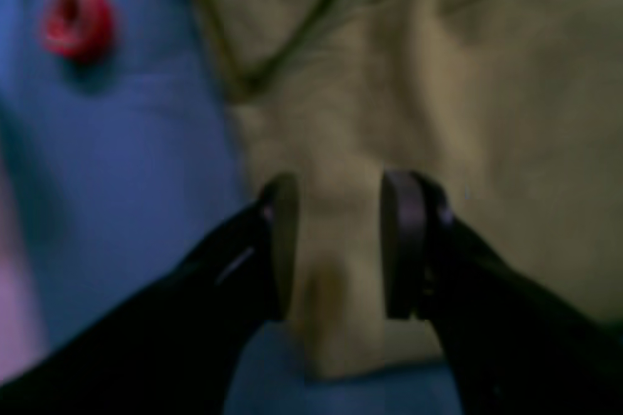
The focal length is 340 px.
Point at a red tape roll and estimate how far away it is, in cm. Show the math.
Pixel: (78, 26)
Edges: (44, 31), (113, 31)
Apparent size = 113 - 44 = 69 px
Physical size ~ 4.3 cm
Distance = focal length * physical size / apparent size = 340 * 4.3 / 69 = 21.2 cm
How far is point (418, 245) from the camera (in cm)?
8.4
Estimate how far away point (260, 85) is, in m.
0.178
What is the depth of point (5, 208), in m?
0.234
